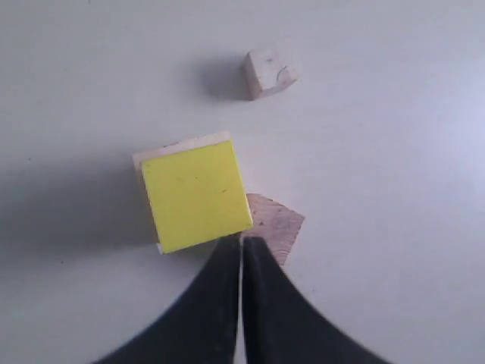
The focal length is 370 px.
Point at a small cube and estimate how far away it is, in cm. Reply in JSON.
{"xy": [270, 75], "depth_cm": 36.6}
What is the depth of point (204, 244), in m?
0.377
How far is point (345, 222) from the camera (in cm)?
40.8
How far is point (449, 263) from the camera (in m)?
0.426
